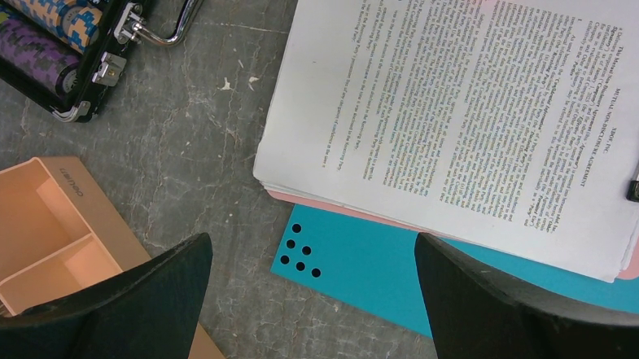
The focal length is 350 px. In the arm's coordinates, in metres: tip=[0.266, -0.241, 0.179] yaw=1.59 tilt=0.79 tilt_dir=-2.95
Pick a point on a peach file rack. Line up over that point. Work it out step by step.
Peach file rack: pixel (51, 240)
Spot straight below the gripper: (344, 198)
Gap right in the image ≈ -0.281 m
Gap up in the image ≈ -0.044 m
Image right, in the arm's axes = (cos(yaw), sin(yaw)) = (cos(1.59), sin(1.59)) = (-0.019, 1.000)
Image up, in the arm's axes = (-sin(yaw), cos(yaw)) = (-1.000, -0.019)
Move = gap right · image right + gap up · image up = -0.281 · (-0.019, 1.000) + (-0.044) · (-1.000, -0.019) = (0.049, -0.280) m
Goal = tip + move = (0.266, -0.241) + (0.049, -0.280) = (0.315, -0.521) m
Length of the move = √(0.049² + (-0.280)²) = 0.284 m
Lined up to begin with (within 0.02 m)? 0.284 ≥ 0.02, so no
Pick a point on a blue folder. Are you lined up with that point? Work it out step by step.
Blue folder: pixel (346, 256)
Spot straight below the gripper: (344, 198)
Gap right in the image ≈ 0.002 m
Gap up in the image ≈ -0.050 m
Image right, in the arm's axes = (cos(yaw), sin(yaw)) = (cos(1.59), sin(1.59)) = (-0.019, 1.000)
Image up, in the arm's axes = (-sin(yaw), cos(yaw)) = (-1.000, -0.019)
Move = gap right · image right + gap up · image up = 0.002 · (-0.019, 1.000) + (-0.050) · (-1.000, -0.019) = (0.050, 0.003) m
Goal = tip + move = (0.266, -0.241) + (0.050, 0.003) = (0.316, -0.238) m
Length of the move = √(0.050² + 0.003²) = 0.050 m
Lined up (within 0.02 m)? 0.050 ≥ 0.02, so no
